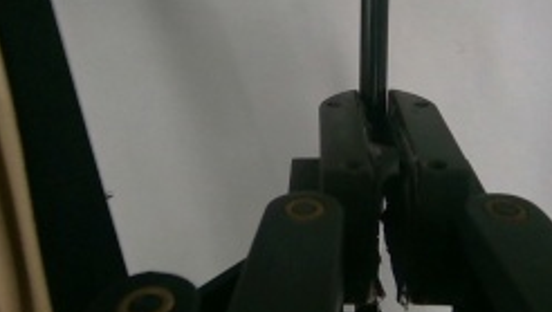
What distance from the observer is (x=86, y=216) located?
0.797 ft

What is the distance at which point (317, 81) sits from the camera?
7.82 inches

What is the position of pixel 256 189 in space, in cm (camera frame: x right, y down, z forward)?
(-0.7, 1.4, 21.2)

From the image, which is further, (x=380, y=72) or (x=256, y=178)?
(x=256, y=178)

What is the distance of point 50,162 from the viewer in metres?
0.247

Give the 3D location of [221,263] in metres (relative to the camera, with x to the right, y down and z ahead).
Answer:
(-0.023, 0.046, 0.221)

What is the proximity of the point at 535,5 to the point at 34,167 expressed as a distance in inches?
9.29

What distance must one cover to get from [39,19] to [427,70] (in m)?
0.182

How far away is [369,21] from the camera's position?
111 millimetres

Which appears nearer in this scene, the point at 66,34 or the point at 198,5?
the point at 198,5

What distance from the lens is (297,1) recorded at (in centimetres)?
19.7

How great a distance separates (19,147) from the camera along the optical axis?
0.830ft

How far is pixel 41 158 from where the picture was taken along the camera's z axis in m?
0.249

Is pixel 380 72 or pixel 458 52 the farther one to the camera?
pixel 458 52

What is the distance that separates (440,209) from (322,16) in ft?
0.445

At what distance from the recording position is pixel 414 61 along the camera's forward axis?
18.5cm

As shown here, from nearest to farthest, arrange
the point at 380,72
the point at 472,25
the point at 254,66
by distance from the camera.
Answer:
1. the point at 380,72
2. the point at 472,25
3. the point at 254,66

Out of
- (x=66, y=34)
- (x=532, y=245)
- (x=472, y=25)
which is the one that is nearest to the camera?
(x=532, y=245)

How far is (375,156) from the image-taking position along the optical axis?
91 mm

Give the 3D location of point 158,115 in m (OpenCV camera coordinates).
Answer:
(-0.052, -0.018, 0.223)

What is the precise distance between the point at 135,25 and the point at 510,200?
0.190m

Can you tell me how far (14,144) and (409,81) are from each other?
19.4 centimetres

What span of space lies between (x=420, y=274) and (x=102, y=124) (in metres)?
0.187
